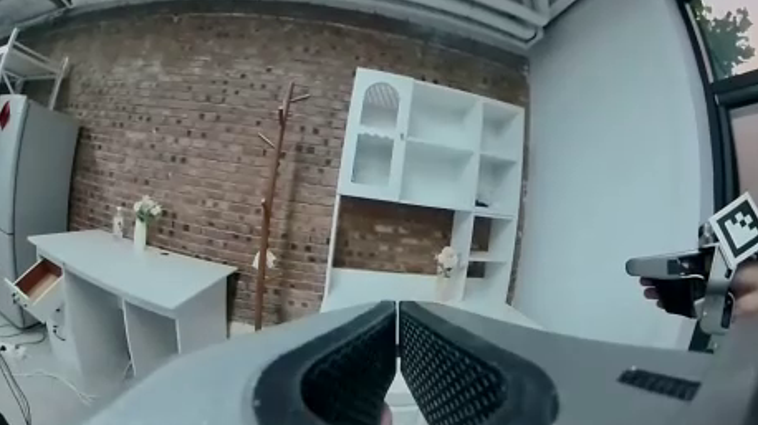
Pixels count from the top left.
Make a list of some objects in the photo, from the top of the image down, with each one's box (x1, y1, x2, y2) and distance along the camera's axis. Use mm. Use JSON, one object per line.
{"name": "white metal rack", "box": [324, 68, 525, 308], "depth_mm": 1214}
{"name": "white flower vase", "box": [435, 275, 453, 303], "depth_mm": 1244}

